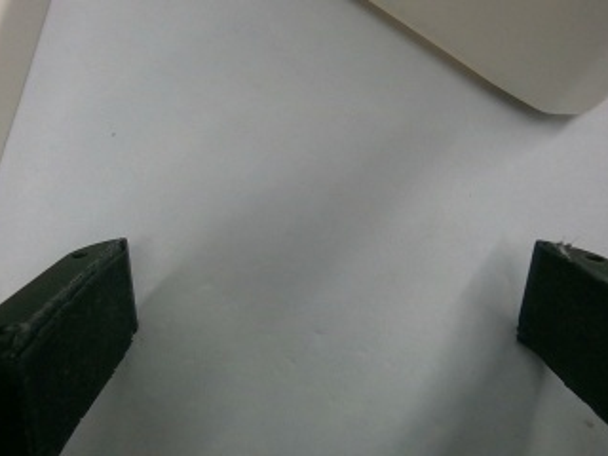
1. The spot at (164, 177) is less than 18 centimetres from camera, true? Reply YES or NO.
YES.
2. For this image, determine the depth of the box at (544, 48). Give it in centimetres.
Its depth is about 10.9 centimetres.
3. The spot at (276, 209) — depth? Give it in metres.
That's 0.113 metres.
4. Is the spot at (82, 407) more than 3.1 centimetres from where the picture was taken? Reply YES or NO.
YES.
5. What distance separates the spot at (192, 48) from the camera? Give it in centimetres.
I'd say 13.8 centimetres.
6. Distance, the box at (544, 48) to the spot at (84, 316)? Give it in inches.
Straight line: 4.9 inches.
